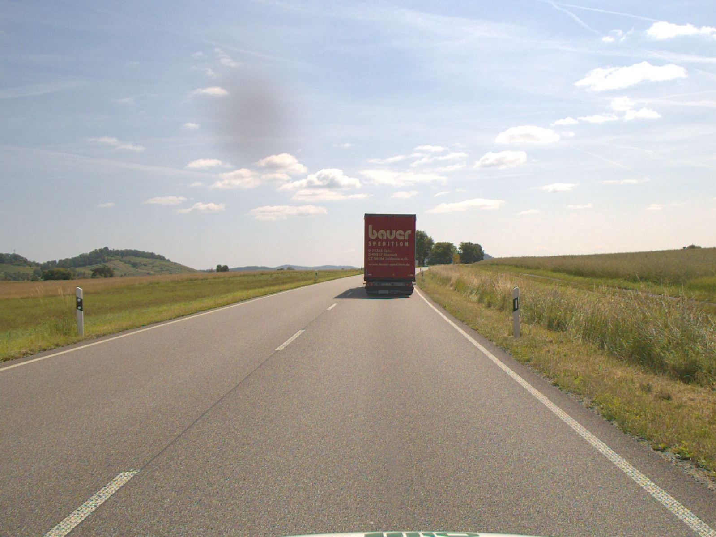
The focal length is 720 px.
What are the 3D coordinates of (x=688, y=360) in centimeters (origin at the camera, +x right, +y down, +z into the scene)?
(456, 120, 982)

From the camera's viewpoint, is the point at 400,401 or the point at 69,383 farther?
the point at 69,383

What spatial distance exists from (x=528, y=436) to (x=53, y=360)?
8.60 m

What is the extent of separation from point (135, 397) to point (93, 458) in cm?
279

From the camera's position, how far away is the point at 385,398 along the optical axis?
8.46 metres

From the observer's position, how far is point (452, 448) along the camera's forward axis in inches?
238

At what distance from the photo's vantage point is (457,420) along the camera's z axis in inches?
282

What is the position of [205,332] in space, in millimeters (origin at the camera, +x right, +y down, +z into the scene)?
(-3527, 1402, 16819)

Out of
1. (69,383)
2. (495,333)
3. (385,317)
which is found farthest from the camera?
(385,317)

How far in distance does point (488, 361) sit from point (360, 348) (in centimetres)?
273

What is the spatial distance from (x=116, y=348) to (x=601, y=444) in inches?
394

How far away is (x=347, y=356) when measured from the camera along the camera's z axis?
12.3 m

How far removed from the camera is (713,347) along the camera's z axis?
31.9ft

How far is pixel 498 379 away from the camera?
393 inches

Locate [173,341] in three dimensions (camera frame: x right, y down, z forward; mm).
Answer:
(-3761, 1409, 14887)

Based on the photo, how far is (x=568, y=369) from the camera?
10364 millimetres

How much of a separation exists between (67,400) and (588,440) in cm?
580

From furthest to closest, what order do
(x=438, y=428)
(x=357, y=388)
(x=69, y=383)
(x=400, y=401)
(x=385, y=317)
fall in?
(x=385, y=317)
(x=69, y=383)
(x=357, y=388)
(x=400, y=401)
(x=438, y=428)

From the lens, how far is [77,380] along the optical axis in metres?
9.97

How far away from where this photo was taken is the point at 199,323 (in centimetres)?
1955

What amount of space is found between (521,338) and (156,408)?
8.69 m

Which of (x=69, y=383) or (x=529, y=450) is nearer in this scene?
(x=529, y=450)

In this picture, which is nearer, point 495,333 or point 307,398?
point 307,398
